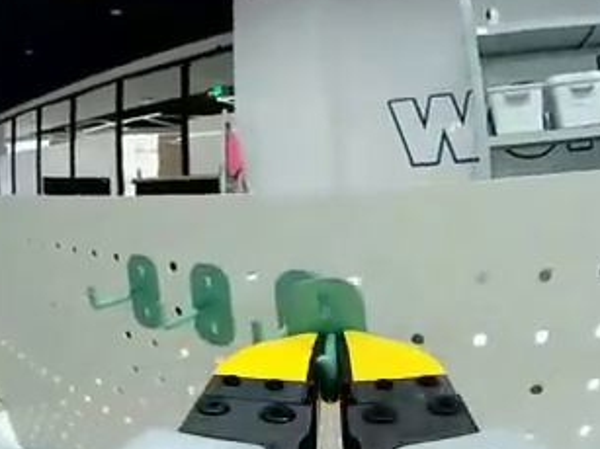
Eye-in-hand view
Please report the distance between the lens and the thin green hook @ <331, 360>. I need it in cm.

Roughly 11.5 cm from the viewpoint.

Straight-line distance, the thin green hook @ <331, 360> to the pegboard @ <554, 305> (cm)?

9.3 cm

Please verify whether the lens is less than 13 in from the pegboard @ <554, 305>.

Yes.

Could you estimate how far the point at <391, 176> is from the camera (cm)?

Close to 262.8 cm.

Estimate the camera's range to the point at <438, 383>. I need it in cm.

It's about 8.8 cm away.

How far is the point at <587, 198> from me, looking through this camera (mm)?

Depth: 130 mm.

